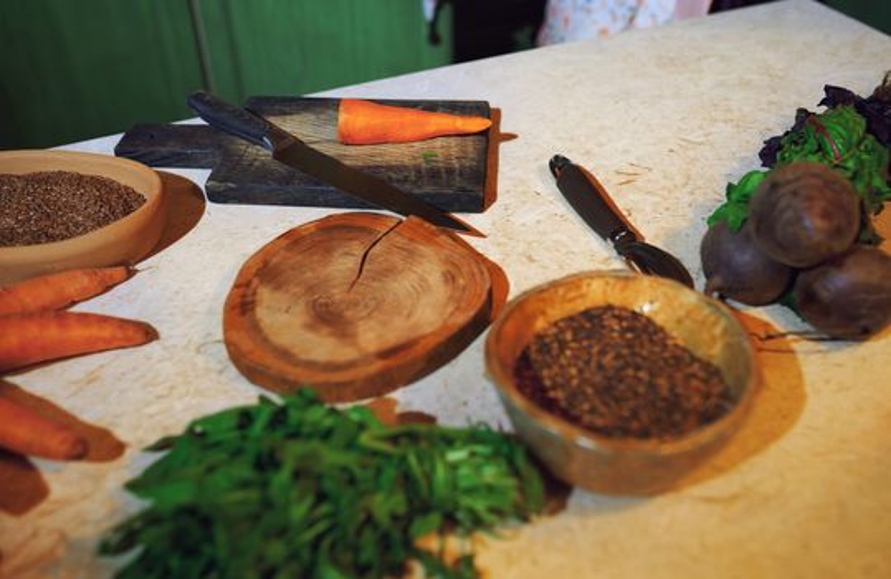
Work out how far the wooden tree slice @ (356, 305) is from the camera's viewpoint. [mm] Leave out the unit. 847
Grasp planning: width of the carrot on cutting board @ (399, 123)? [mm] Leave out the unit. 35
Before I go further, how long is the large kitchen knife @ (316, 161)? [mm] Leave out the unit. 303
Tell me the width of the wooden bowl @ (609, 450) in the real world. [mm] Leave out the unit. 181
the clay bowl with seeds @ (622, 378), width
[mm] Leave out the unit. 186
